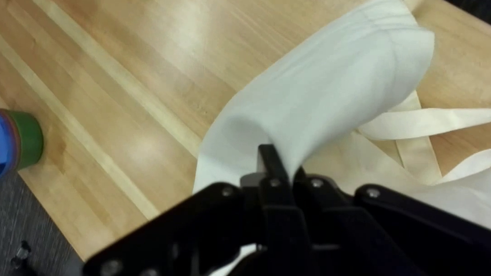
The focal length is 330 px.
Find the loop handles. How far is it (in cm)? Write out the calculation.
Location: (439, 122)
Endpoints: (432, 108), (434, 134)
Apparent span = √((434 - 432)² + (134 - 108)²) = 26 px
Physical span ≈ 2.4 cm
Distance = focal length × physical span / apparent span = 330 × 2.4 / 26 = 30.5 cm
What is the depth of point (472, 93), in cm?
29.1
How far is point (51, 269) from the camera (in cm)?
231.8
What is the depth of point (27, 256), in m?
2.47
